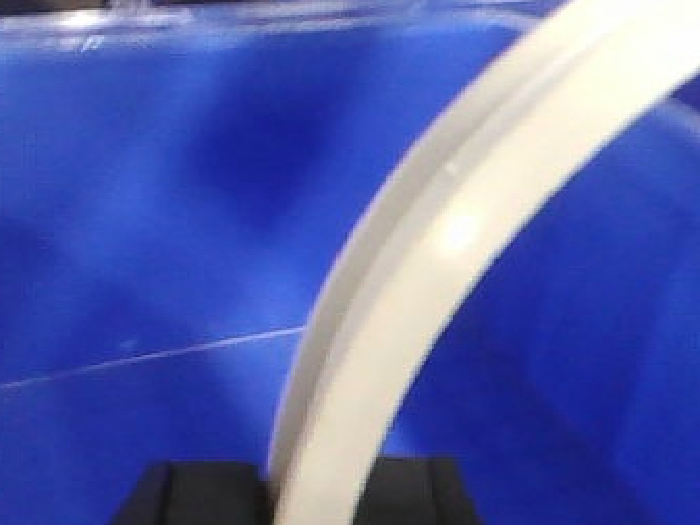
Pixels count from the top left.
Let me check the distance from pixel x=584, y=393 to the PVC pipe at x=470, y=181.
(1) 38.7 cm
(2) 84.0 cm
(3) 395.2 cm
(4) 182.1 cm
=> 1
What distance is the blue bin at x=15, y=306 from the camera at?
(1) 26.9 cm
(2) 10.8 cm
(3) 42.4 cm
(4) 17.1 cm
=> 3
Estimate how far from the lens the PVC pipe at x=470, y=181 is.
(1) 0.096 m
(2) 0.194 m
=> 1
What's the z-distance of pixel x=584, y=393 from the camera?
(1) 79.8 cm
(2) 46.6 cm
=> 2
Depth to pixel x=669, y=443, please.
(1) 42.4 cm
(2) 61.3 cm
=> 1
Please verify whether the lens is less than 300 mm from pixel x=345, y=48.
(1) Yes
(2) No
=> 2
